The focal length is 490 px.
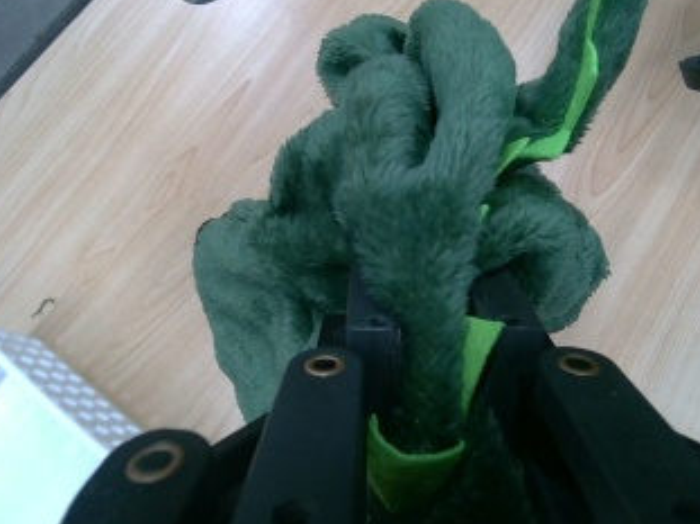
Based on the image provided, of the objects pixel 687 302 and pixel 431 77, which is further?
pixel 687 302

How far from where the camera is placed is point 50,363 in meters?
0.323

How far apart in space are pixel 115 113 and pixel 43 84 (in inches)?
3.19

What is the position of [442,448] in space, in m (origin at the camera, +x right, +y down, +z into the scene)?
(0.016, 0.033, 0.084)

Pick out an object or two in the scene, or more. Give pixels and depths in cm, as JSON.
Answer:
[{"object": "cloth", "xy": [426, 205], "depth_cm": 7.9}]

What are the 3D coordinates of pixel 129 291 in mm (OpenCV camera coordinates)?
(-159, 21, 361)

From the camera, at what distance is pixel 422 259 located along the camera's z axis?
8.1 centimetres

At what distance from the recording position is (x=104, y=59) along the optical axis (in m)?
0.428

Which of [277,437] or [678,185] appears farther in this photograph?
[678,185]

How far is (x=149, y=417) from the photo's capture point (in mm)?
331

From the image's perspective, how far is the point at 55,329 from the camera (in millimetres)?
361

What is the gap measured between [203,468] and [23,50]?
152.9cm

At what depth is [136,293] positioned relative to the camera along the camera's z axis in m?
0.359

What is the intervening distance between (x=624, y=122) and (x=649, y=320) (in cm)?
14.2

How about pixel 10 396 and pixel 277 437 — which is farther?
pixel 10 396

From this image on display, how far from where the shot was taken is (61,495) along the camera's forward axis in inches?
12.81

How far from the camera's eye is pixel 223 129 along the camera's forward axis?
388 mm

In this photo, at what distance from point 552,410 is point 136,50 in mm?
463
